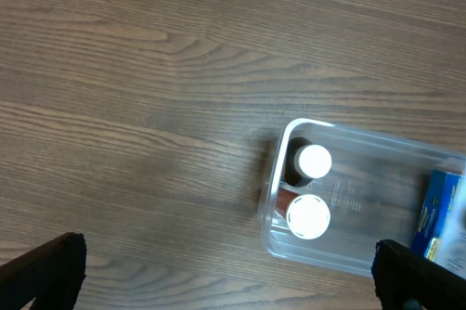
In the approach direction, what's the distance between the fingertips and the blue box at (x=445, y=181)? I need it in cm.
22.4
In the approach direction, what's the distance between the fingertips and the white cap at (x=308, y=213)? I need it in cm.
11.5
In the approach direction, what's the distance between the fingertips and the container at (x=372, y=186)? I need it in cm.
25.2
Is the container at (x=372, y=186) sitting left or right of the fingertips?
right
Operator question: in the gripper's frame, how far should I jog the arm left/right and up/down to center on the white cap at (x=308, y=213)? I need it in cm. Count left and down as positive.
(-6.2, 7.8)
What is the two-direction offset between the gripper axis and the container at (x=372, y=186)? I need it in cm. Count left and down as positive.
(-18.5, 14.6)
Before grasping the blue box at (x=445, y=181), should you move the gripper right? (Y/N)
Y
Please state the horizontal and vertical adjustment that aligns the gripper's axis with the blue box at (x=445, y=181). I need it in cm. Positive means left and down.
(-25.3, 12.1)
